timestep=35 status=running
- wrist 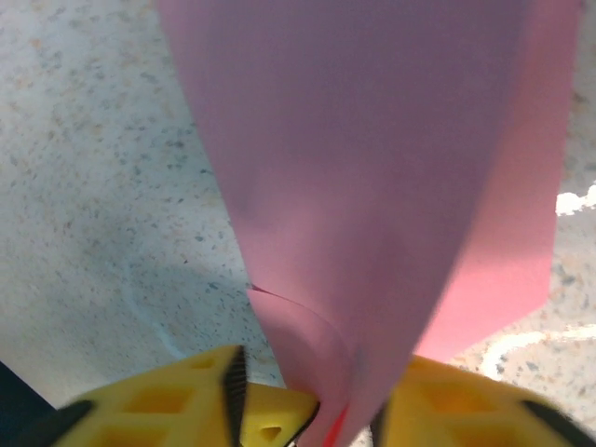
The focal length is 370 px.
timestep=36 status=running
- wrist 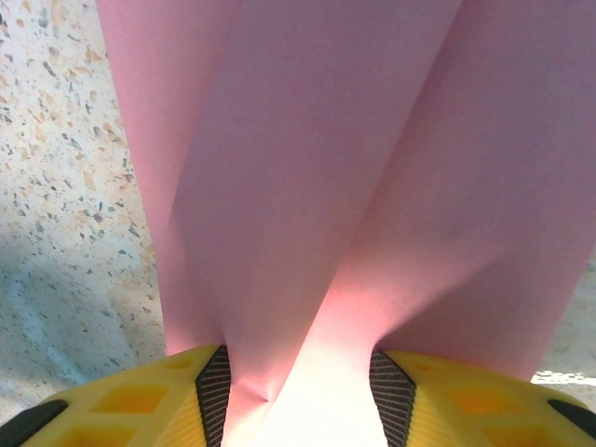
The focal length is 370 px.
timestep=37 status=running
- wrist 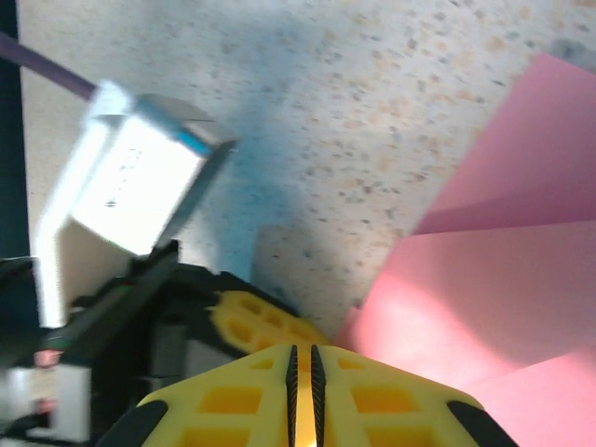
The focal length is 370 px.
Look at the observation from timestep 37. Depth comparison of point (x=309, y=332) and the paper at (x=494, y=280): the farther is point (x=309, y=332).
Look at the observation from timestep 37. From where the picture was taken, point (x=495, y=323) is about 10.8 cm away.
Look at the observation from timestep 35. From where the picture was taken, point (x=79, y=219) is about 18.1 cm away.
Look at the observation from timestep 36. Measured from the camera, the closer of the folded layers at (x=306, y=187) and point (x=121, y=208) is the folded layers at (x=306, y=187).
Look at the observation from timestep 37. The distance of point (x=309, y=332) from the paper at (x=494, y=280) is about 7.6 cm.
